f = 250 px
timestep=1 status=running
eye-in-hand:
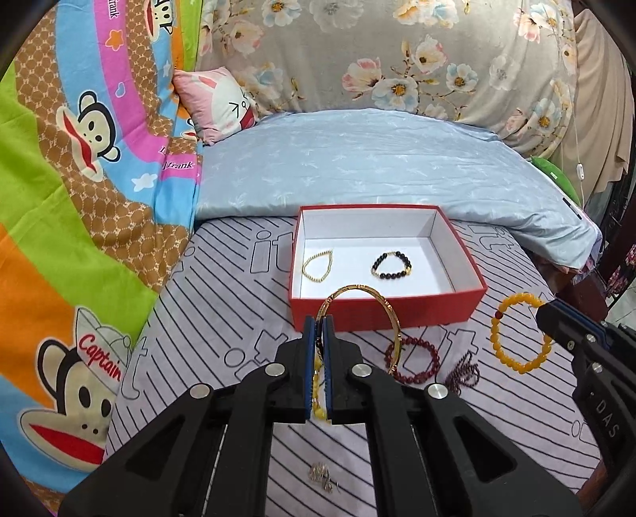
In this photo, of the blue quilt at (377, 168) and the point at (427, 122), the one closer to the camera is the blue quilt at (377, 168).
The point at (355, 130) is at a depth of 32.0 inches.
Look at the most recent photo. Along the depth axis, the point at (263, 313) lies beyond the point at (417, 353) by 2.0 inches.
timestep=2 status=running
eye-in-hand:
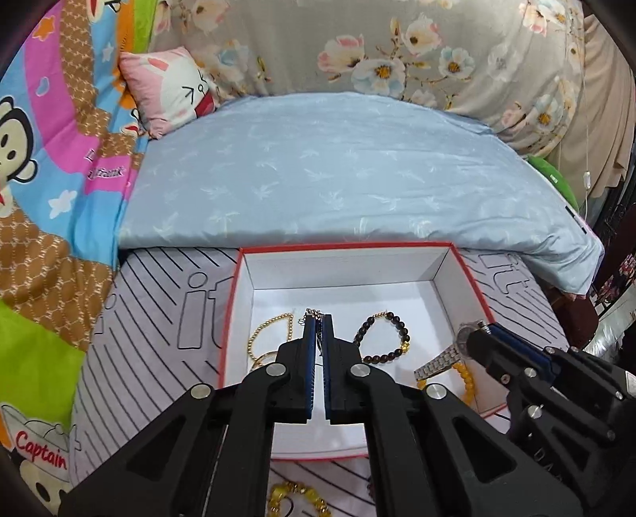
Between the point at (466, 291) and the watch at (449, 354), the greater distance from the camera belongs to the point at (466, 291).
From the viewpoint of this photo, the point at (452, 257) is 9.5 inches away.
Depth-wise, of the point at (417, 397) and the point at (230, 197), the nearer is the point at (417, 397).
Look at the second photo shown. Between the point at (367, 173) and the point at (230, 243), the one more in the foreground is the point at (230, 243).
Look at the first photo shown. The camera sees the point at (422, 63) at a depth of 29.3 inches.
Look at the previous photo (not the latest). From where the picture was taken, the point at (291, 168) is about 21.5 inches away.
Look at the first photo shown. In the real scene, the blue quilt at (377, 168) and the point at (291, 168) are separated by 8.1 inches, point to point.
